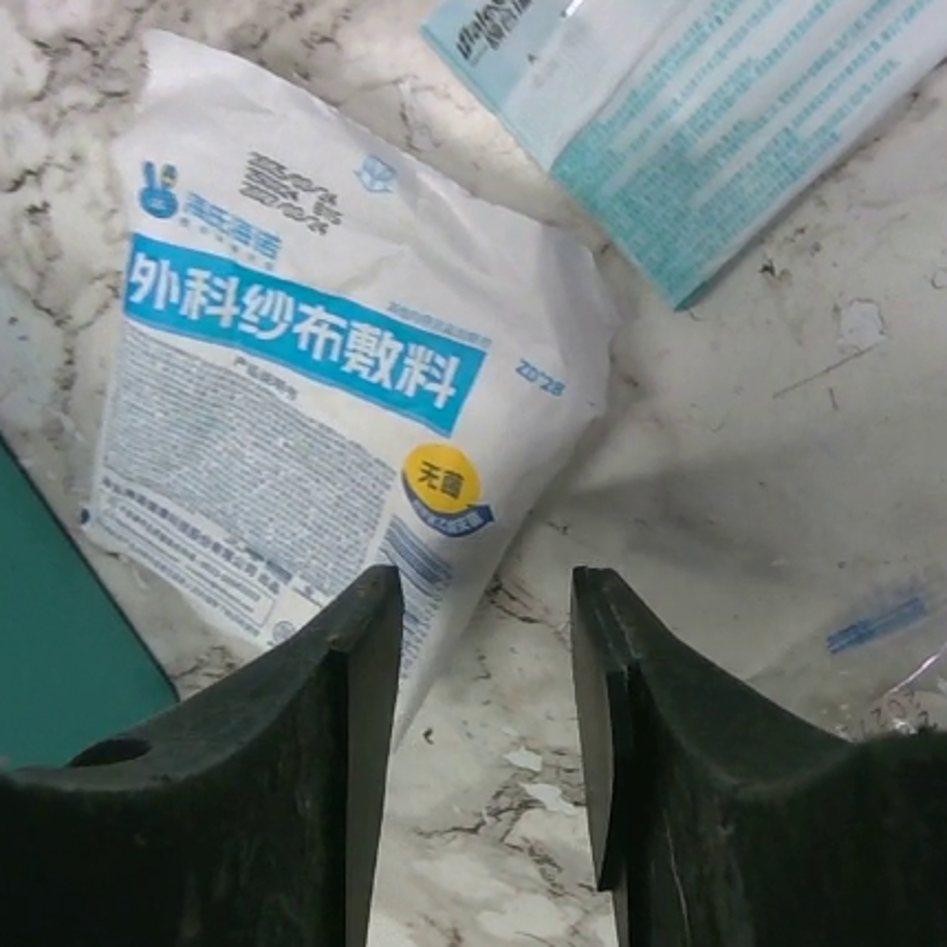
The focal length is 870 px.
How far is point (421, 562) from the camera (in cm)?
15.8
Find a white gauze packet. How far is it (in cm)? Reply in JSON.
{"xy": [313, 386], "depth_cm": 15.4}
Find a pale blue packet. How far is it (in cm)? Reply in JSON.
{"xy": [743, 78], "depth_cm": 11.8}
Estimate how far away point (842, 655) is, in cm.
15.1
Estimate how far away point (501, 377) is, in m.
0.14
